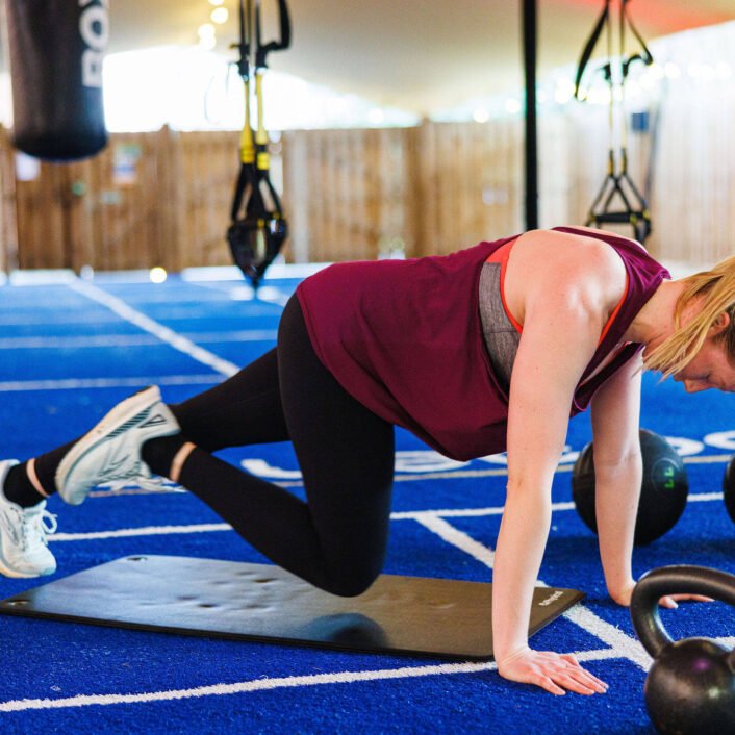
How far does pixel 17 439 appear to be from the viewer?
4977 mm

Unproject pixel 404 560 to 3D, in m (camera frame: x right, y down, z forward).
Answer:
(0.10, 0.52, 3.16)

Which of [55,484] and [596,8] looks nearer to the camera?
[55,484]

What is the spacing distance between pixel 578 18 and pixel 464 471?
9.62 meters

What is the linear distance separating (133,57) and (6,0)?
12789mm

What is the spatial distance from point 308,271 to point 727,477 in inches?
583

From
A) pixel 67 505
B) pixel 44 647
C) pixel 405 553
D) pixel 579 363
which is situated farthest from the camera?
pixel 67 505

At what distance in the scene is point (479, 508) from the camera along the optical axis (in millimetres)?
3717

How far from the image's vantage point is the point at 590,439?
4.83 meters

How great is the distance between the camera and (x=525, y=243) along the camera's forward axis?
7.34 feet

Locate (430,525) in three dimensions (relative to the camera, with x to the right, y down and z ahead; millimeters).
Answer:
(188, 472, 3523)

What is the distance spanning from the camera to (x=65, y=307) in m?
12.4

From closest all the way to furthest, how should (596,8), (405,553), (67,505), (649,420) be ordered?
(405,553) < (67,505) < (649,420) < (596,8)

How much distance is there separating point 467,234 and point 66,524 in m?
14.8

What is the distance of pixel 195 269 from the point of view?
18.6m

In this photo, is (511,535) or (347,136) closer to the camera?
(511,535)

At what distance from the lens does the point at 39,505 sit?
283cm

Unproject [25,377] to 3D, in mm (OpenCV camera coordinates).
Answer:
(-2075, 60, 7145)

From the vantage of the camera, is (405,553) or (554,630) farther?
(405,553)

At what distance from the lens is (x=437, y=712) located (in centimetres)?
208

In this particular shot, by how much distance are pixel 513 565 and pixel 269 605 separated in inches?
31.7

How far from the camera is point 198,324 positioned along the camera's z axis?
1025cm

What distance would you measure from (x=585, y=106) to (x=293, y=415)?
1459 cm
